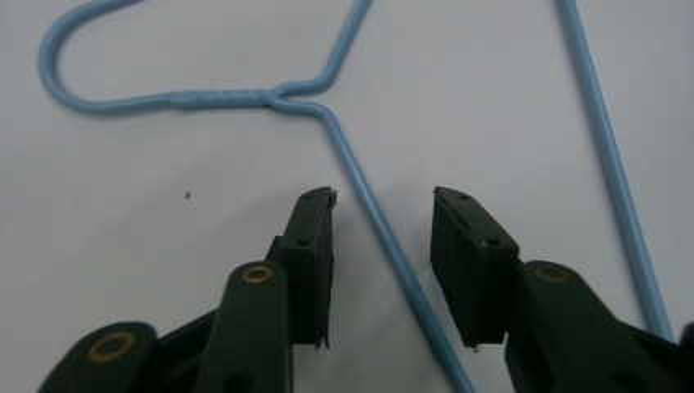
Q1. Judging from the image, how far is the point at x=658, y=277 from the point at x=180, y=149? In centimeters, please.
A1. Approximately 16.0 centimeters

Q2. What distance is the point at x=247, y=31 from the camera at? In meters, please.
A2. Approximately 0.133 meters

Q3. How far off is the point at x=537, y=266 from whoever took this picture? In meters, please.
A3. Approximately 0.067 meters

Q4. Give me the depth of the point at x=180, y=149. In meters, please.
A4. Approximately 0.117 meters

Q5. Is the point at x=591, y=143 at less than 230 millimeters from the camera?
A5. Yes

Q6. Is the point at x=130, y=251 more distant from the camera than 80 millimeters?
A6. Yes

